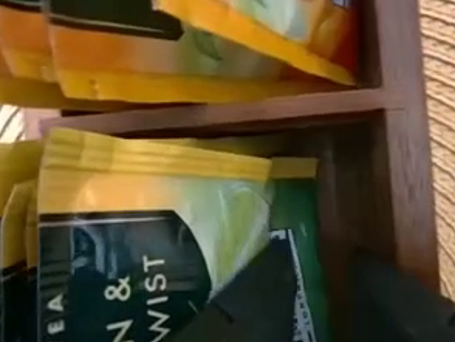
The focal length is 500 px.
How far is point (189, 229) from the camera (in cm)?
8.6
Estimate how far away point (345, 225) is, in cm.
11.2
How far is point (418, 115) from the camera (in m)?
0.099
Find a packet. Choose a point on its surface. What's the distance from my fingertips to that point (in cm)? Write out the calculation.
Where the fingertips would meet: at (323, 265), depth: about 11.0 cm
Packet: at (153, 209), depth: about 8.3 cm
Forward = object depth - fingertip depth = 8.3 - 11.0 = -2.7 cm
Right of the fingertips: about -3.0 cm
Down from the fingertips: about -1.4 cm
Straight-line distance = sqrt(forward^2 + right^2 + down^2) = sqrt((-2.7)^2 + (-3.0)^2 + (-1.4)^2) = 4.3 cm
